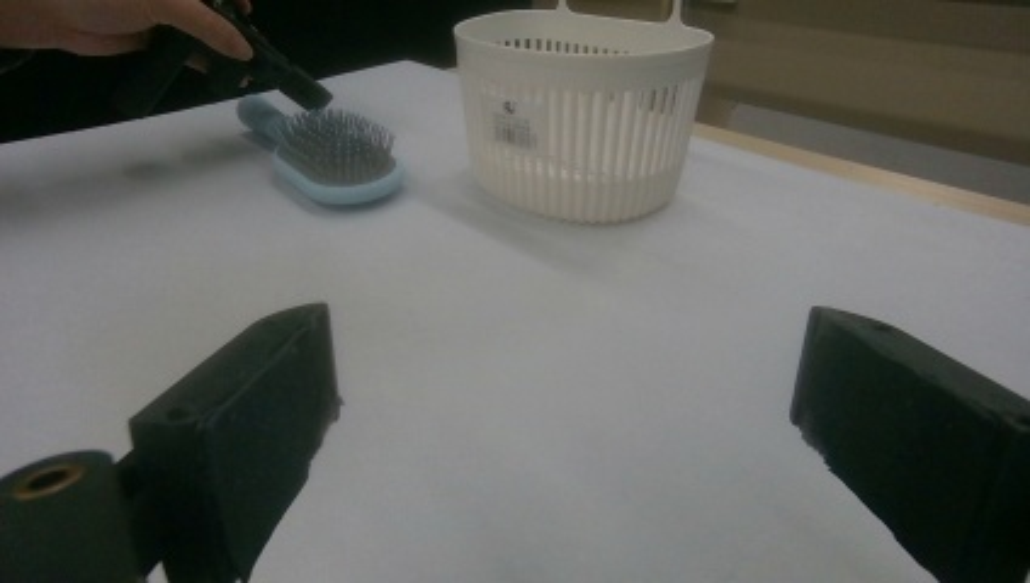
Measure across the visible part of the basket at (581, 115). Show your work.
Actual span ≈ 13.6 cm
Opposite edges: (465, 111), (693, 111)
Span in pixels = 693 − 465 = 228 px
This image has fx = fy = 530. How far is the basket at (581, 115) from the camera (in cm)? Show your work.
Distance = focal length × actual span ÷ span in pixels = 530 × 13.6 ÷ 228 = 31.6 cm
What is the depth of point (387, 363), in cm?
23.3
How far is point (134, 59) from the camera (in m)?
0.358
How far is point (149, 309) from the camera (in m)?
0.261
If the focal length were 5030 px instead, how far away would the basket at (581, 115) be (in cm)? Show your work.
Distance = focal length × actual span ÷ span in pixels = 5030 × 13.6 ÷ 228 = 300.0 cm
